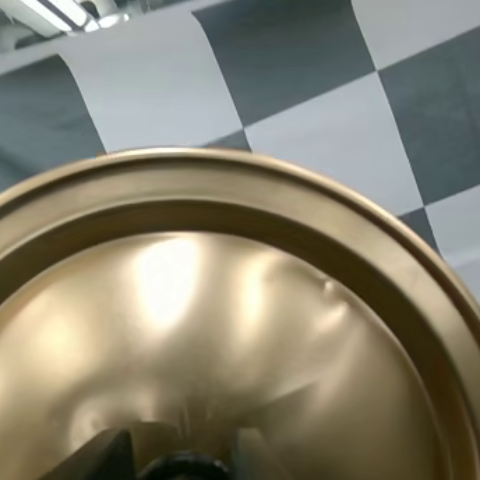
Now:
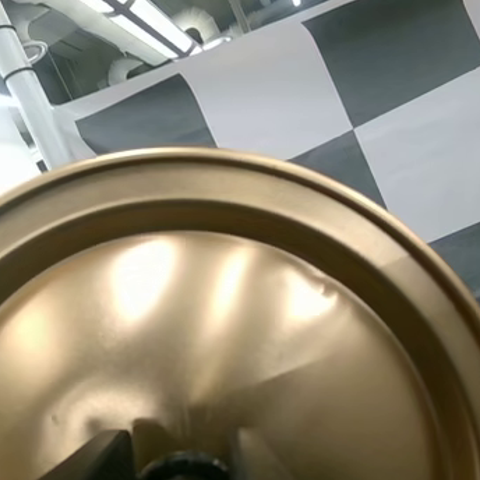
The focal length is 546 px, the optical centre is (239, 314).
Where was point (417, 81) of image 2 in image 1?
[308, 85]
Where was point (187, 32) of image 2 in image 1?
[82, 5]
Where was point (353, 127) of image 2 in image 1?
[243, 127]
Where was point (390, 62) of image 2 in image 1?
[281, 62]
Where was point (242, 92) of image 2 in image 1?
[127, 81]
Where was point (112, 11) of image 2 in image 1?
out of view
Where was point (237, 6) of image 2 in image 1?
out of view
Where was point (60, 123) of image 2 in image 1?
out of view
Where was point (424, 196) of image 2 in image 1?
hidden
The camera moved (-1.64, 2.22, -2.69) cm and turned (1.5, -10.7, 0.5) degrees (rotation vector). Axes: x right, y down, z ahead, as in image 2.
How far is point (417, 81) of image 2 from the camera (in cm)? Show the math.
In image 1: (308, 85)
Lens distortion: small
With the camera's turn undone = (308, 85) rotated by (-1.5, 10.7, -0.5) degrees = (412, 91)
Parallax in y = 91 - 81 = 10 px
Pixels from centre = 91 - 314 = -223 px
Depth = (focal length × move down - pixels from centre × move ahead) / parallax = (546 × 2.22 - (-223) × (-2.69)) / 10 = (1212.12 - 599.87) / 10 = 612.25 / 10 = 61.2 cm
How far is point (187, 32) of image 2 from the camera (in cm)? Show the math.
In image 1: (82, 5)
Lens distortion: small
With the camera's turn undone = (82, 5) rotated by (-1.5, 10.7, -0.5) degrees = (187, 35)
Parallax in y = 35 - 32 = 3 px, too small to triangulate
Estimated depth ≈ 475.0 cm
